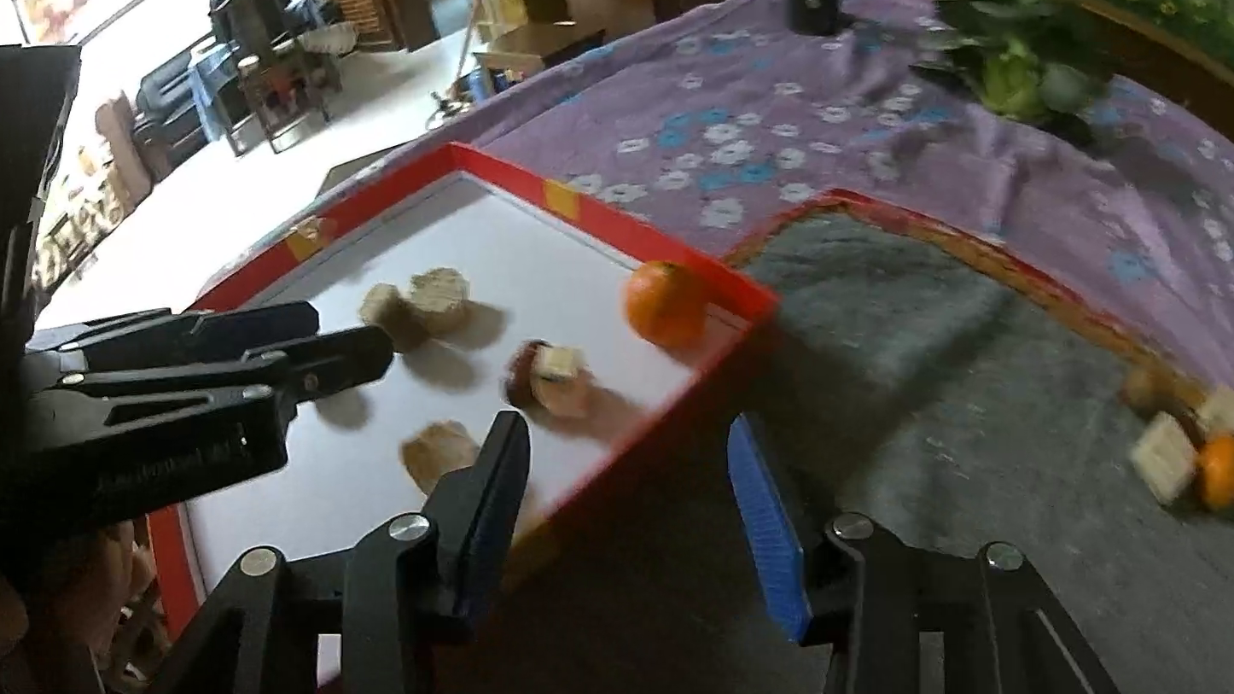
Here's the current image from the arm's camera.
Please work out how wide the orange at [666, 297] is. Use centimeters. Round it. 3 cm
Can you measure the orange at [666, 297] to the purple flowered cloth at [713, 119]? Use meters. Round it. 0.21 m
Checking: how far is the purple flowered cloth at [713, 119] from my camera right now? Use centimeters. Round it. 36 cm
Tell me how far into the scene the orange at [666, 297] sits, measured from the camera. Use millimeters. 196 mm
